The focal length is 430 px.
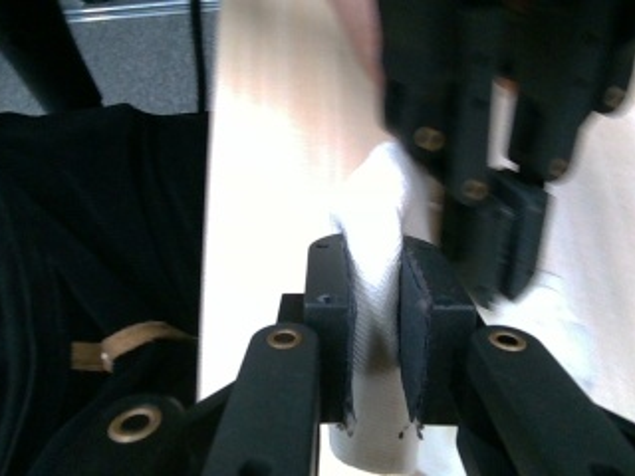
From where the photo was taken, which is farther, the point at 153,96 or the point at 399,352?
the point at 153,96

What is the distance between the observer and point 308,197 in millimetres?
185

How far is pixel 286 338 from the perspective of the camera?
70mm

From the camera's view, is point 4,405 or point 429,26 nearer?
point 429,26

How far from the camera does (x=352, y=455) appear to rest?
90 millimetres

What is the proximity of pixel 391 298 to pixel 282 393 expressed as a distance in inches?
1.62

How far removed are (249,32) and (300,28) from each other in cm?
2.7

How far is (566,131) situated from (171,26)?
1.175m

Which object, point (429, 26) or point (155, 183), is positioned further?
point (155, 183)

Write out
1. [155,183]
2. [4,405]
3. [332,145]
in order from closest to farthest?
[332,145] < [4,405] < [155,183]

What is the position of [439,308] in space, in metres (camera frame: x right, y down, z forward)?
(0.020, 0.012, 0.071)

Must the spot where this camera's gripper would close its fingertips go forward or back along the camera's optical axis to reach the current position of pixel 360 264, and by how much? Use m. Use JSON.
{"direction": "back", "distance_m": 0.019}

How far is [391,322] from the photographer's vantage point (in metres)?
0.092

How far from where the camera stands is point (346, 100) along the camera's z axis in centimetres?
20.0

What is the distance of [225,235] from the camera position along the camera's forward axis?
0.183 meters

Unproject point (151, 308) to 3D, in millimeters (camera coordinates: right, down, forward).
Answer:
(-98, 42, 259)

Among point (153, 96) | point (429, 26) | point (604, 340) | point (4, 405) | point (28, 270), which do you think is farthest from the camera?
point (153, 96)

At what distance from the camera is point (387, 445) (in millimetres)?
89

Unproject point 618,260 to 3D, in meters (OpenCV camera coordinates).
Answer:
(0.115, 0.009, 0.162)

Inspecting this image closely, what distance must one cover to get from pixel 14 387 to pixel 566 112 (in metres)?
0.271

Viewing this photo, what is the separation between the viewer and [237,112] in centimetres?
20.3

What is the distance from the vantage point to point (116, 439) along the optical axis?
0.052m

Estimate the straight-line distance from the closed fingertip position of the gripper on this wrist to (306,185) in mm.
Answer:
82

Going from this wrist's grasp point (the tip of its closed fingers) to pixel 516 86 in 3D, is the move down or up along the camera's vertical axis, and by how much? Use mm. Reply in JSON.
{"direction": "up", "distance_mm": 43}

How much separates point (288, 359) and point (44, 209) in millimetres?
266

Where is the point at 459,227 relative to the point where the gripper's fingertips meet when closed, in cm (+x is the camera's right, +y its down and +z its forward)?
(2.4, -0.9, -0.5)

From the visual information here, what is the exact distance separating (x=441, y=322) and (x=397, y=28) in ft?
0.174
